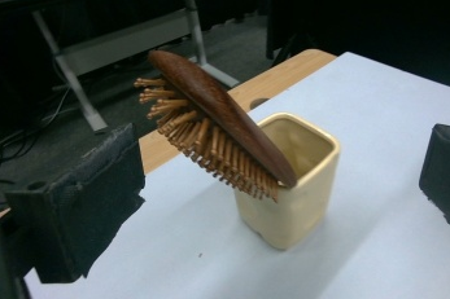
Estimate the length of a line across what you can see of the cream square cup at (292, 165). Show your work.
Actual span: about 13.0 cm
Edge pixels: (266, 241), (308, 121)
Span in the image = sqrt((308 - 266)^2 + (241 - 121)^2) = 127 px
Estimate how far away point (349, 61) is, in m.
0.58
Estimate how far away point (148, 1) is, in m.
1.58
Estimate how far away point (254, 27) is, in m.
2.29
